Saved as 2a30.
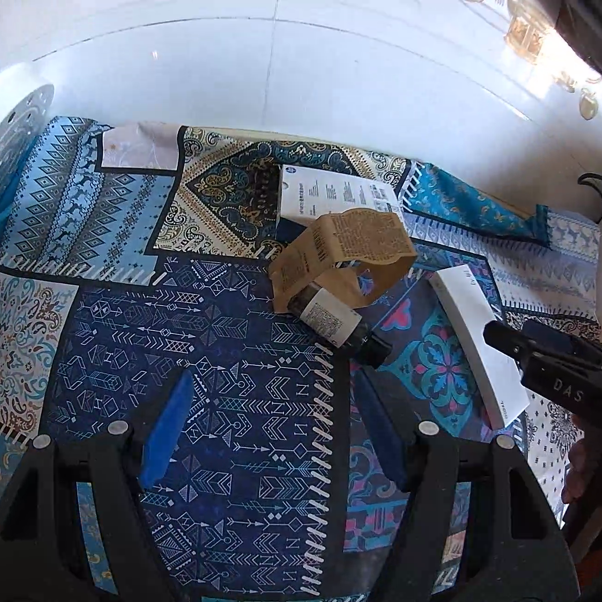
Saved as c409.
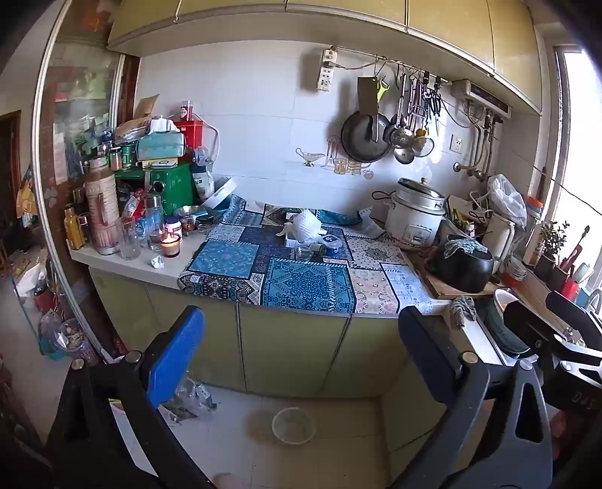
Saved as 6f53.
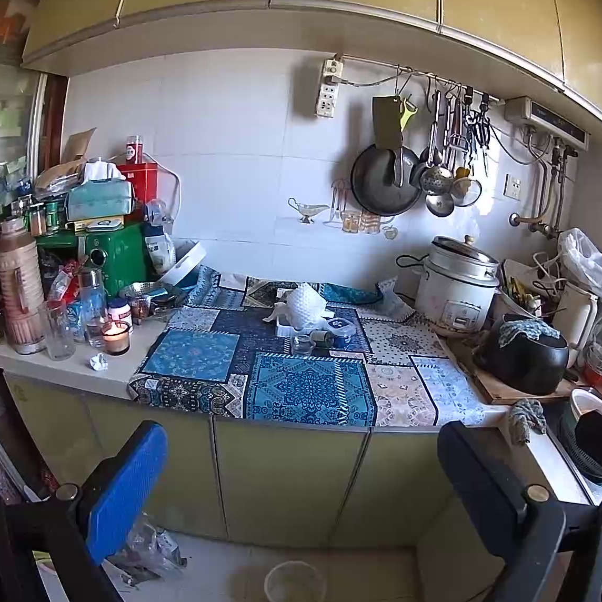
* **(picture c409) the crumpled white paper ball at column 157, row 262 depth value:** 0.576 m.
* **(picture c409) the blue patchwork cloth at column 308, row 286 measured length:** 0.243 m.
